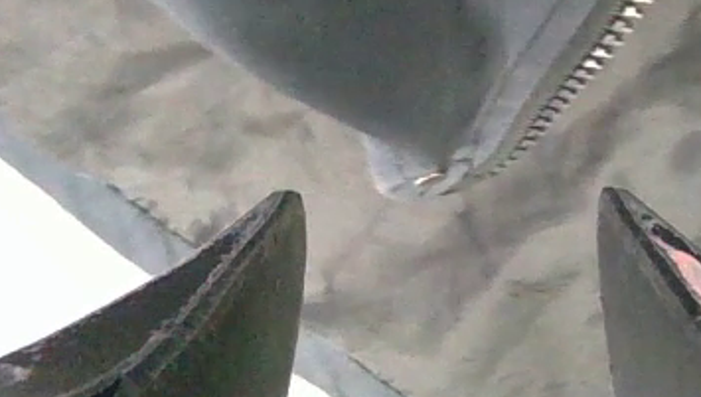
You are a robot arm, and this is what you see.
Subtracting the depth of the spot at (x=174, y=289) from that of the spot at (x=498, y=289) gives 0.107 m.
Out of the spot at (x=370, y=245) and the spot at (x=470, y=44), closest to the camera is the spot at (x=470, y=44).
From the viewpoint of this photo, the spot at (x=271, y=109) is 0.193 m away.
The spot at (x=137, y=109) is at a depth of 0.203 m.
